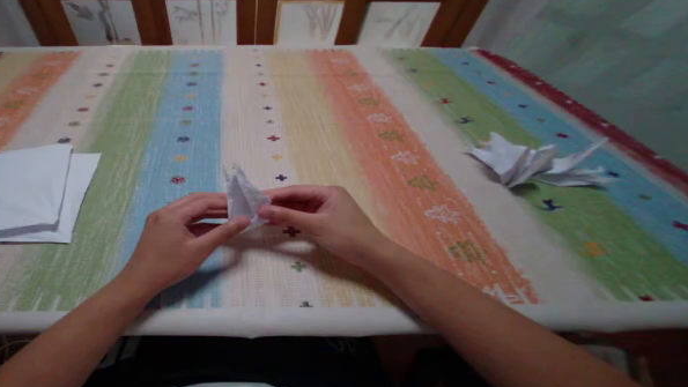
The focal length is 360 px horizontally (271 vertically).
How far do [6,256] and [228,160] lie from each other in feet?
1.082

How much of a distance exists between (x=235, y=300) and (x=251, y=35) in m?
2.364

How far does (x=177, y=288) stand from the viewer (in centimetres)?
34.5

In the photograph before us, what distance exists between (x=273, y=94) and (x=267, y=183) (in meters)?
0.318

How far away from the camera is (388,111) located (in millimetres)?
716

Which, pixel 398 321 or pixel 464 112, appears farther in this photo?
pixel 464 112

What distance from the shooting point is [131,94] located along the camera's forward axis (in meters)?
0.616

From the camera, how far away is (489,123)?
0.734 meters

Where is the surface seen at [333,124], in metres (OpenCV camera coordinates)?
(-0.022, -0.157, 0.645)

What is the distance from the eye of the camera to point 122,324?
283 mm

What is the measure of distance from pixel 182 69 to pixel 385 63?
47.4 cm

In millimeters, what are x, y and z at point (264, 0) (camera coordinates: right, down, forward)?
(-442, -1450, 1980)

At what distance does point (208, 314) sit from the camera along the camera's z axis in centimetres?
33.8

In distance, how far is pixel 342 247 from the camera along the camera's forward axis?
36.3cm

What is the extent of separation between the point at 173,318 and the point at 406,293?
0.736ft

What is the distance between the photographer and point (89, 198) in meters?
0.400

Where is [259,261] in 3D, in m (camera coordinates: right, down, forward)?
(-0.094, 0.102, 0.398)

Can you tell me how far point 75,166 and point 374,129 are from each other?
19.22 inches

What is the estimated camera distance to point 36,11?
1.594 metres
